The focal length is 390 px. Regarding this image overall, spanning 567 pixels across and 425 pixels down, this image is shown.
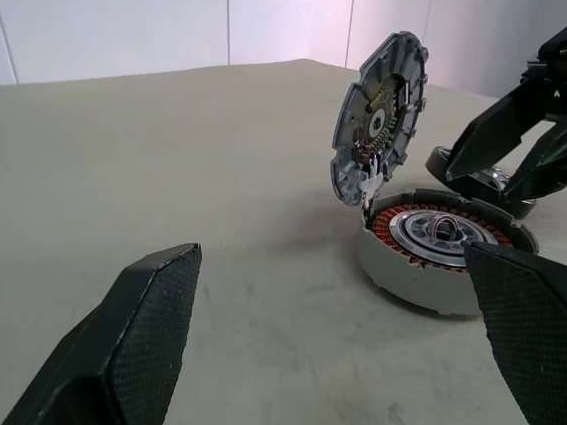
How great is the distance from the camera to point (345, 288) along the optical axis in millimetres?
214

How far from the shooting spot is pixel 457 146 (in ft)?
0.677

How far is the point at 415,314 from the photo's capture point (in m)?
0.198

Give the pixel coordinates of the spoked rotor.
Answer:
(469, 182)

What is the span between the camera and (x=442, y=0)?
0.966 m

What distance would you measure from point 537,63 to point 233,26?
66.8 cm

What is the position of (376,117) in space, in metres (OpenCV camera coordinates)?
(0.048, -0.049, 0.202)

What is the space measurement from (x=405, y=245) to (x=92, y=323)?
17.1 centimetres

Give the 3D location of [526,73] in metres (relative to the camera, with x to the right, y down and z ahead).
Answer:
(0.140, -0.080, 0.220)

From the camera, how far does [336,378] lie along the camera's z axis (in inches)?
6.38

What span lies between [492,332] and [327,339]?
102 millimetres

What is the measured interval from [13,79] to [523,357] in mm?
760

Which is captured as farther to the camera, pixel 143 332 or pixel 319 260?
pixel 319 260

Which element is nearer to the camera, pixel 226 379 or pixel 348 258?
pixel 226 379

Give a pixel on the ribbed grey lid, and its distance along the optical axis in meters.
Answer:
[379,118], 0.204 meters

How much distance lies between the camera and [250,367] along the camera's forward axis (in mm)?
166

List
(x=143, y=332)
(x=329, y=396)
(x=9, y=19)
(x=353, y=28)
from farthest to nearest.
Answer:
(x=353, y=28)
(x=9, y=19)
(x=329, y=396)
(x=143, y=332)

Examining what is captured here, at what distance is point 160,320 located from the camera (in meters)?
0.075

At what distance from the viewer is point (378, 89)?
7.50 inches
